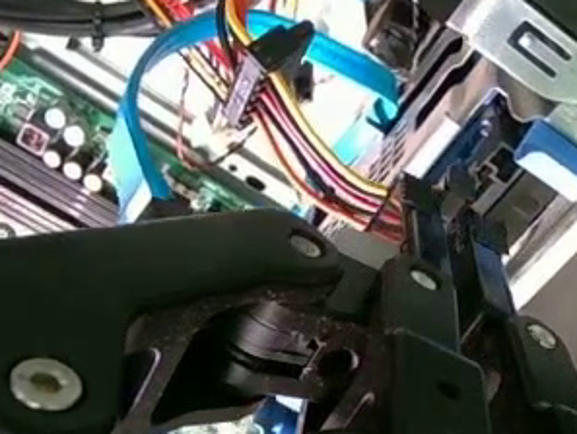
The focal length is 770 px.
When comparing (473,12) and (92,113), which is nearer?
(473,12)

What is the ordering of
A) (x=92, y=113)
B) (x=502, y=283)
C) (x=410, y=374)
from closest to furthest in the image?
1. (x=410, y=374)
2. (x=502, y=283)
3. (x=92, y=113)

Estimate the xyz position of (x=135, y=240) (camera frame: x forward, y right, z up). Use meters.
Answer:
(0.096, -0.018, -0.003)

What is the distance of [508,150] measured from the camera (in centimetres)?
17.0

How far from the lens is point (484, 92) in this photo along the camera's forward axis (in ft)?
0.581

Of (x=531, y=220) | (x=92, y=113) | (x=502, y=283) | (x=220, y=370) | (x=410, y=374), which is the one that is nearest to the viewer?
(x=410, y=374)

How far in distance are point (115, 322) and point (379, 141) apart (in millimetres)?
167

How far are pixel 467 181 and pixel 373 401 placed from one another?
0.092 meters

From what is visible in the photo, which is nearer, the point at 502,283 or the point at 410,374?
the point at 410,374

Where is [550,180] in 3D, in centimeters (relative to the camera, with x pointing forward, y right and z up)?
(16.2, 5.7, 0.8)

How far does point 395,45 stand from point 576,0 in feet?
0.479

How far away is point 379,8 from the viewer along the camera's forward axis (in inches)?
11.33

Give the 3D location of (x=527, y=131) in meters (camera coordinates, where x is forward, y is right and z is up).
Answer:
(0.167, 0.053, 0.019)

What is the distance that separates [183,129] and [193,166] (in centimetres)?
1.6

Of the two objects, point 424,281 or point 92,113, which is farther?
point 92,113

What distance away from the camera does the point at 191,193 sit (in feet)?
1.141

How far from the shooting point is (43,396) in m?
0.070

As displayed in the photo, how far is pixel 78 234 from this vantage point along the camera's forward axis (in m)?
0.093

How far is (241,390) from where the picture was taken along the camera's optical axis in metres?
0.110

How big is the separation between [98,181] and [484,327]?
24.2 centimetres

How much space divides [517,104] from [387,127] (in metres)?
0.077

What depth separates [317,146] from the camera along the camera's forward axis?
16.2 centimetres

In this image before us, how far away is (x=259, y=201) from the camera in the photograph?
35.0cm
